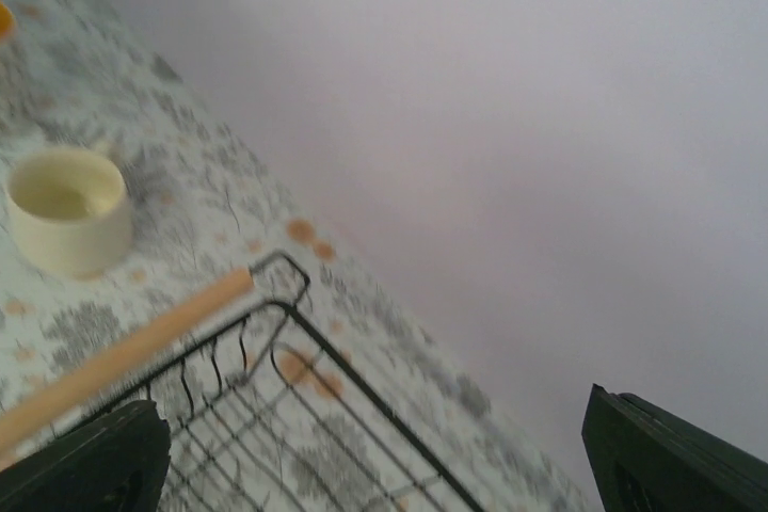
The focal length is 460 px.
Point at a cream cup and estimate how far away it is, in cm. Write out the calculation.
Pixel: (67, 202)
Edges: (61, 147), (77, 277)
Apparent span = √((77 − 61)² + (277 − 147)²) = 131 px
Physical span ≈ 12.4 cm
Distance from the camera = focal length × physical span / apparent span = 460 × 12.4 / 131 = 43.5 cm
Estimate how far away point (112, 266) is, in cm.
47.1
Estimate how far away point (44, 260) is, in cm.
42.7
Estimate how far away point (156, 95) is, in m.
0.611
